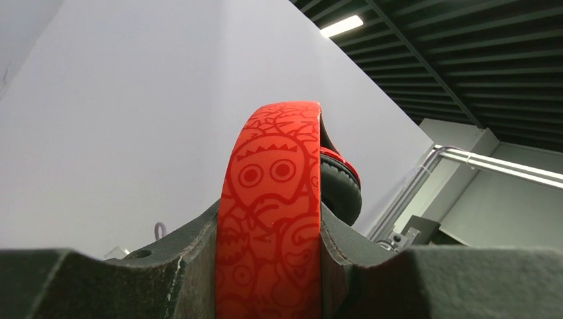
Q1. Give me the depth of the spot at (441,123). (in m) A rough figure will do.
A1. 3.35 m.

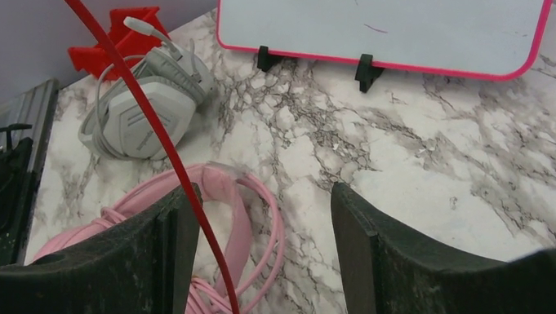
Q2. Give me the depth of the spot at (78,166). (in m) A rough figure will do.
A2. 0.52 m.

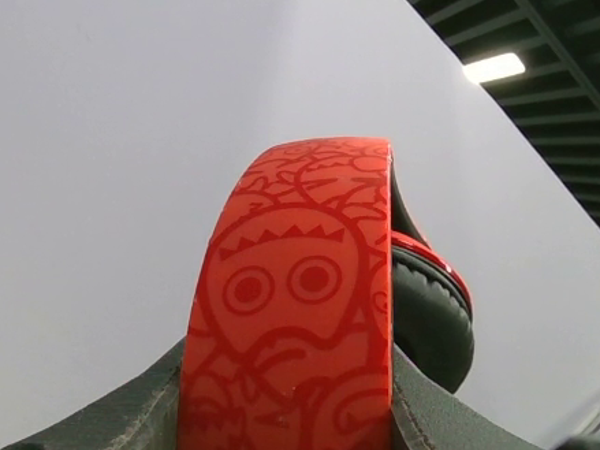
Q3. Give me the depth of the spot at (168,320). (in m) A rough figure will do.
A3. 0.77 m.

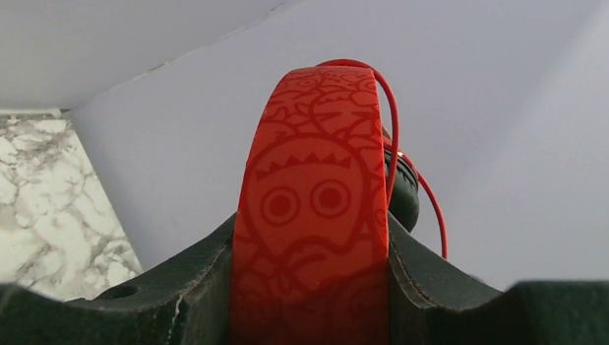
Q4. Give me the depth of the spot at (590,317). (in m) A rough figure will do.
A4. 0.03 m.

